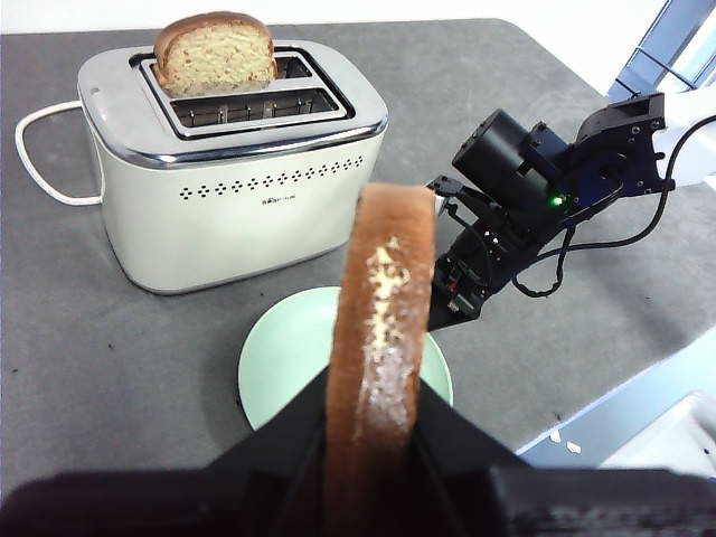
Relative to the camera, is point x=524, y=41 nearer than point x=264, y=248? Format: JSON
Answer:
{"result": false}
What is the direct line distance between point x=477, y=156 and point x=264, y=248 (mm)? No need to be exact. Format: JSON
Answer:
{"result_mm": 218}
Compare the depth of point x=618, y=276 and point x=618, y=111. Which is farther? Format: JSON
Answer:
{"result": "point x=618, y=276"}
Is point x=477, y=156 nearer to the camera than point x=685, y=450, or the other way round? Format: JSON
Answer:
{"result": "point x=477, y=156"}
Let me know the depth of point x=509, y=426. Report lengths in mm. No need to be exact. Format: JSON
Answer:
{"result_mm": 500}
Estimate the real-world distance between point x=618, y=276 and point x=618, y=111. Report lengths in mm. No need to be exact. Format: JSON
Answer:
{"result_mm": 349}
